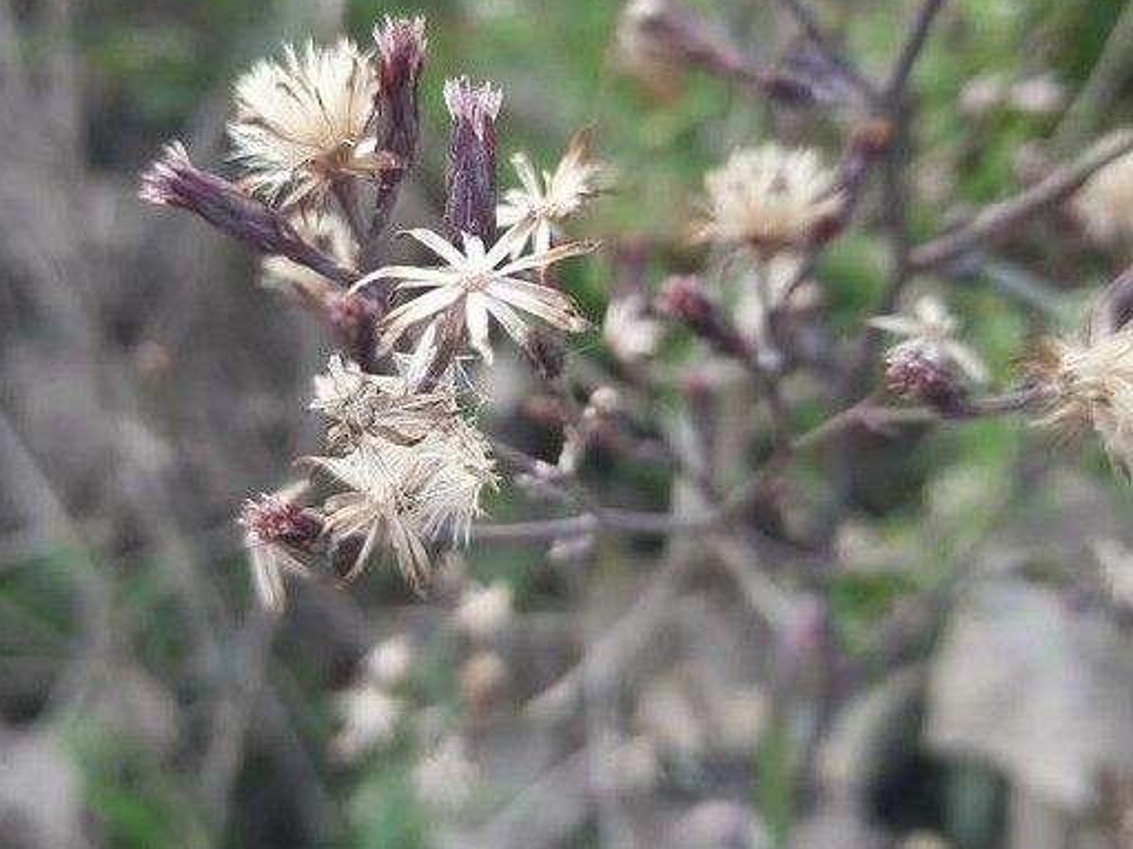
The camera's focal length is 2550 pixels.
(1) Range to pixel [1116, 395]?
A: 2.9 centimetres B: 1.3 centimetres C: 6.3 centimetres D: 13.6 centimetres
Solution: D
(2) In this picture, how far from the camera is the withered blossom at pixel [480, 289]?
A: 20.3 centimetres B: 8.6 centimetres C: 13.2 centimetres D: 31.2 centimetres
Solution: C
(3) Need to know the nearer one: pixel [774, 180] or pixel [389, 98].
A: pixel [774, 180] B: pixel [389, 98]
Solution: B
(4) Let me know the depth of the spiky floret at pixel [307, 123].
A: 7.2 centimetres B: 13.8 centimetres
Solution: B
(5) please estimate depth for the flower bud at pixel [231, 211]
A: 9.7 centimetres B: 13.8 centimetres
Solution: B
